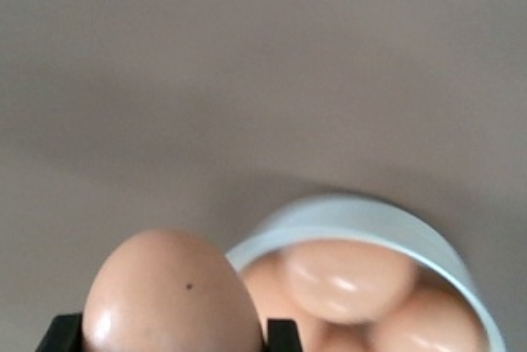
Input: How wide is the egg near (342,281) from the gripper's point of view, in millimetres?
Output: Around 33 millimetres across.
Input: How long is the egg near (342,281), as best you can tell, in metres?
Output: I'd say 0.05 metres.
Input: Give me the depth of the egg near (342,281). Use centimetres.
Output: Roughly 24 centimetres from the viewpoint.
